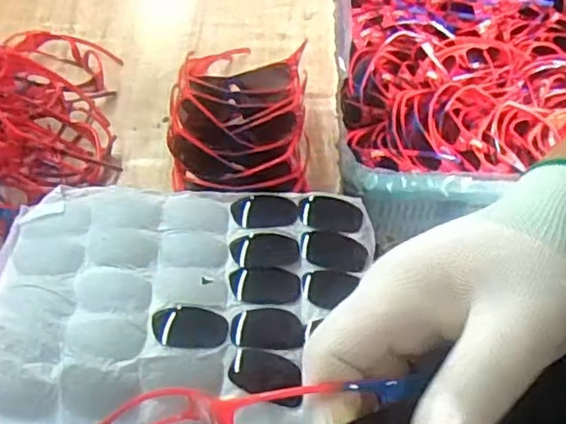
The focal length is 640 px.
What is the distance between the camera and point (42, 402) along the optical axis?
0.45 m

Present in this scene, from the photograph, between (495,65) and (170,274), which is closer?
(170,274)

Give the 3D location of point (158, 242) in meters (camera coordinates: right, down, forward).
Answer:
(-0.101, 0.025, 0.520)

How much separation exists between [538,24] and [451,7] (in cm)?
16.1

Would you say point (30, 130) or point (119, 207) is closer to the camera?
point (119, 207)

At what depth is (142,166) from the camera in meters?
0.71

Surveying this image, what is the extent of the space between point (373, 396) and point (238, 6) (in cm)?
72.7

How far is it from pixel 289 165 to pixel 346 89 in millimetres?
376

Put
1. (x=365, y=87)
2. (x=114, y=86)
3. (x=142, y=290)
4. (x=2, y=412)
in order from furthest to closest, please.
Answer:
(x=365, y=87) → (x=114, y=86) → (x=142, y=290) → (x=2, y=412)

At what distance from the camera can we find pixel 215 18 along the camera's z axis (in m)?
0.86

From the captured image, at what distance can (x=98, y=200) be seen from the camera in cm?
53.7

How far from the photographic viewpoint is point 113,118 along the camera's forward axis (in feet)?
2.46

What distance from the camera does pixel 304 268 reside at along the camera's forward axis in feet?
1.68

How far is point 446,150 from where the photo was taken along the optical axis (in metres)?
0.79

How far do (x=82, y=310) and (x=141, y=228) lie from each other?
0.08m

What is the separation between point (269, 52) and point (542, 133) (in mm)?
385

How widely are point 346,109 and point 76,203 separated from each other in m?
0.51

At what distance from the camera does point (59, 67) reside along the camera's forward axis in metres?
0.80

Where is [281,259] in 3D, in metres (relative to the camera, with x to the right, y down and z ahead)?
(-0.001, 0.038, 0.515)

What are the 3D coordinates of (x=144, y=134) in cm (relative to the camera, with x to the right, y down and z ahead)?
(-15.9, -8.9, 73.6)

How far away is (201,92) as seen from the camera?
0.67 metres

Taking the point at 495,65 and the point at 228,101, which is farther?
the point at 495,65

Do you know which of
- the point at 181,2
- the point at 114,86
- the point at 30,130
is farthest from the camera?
the point at 181,2
